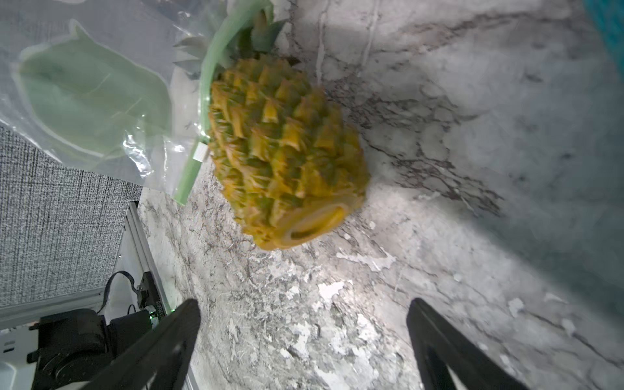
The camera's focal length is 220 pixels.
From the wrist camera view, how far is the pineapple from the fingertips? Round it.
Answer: Around 6 cm, I'd say.
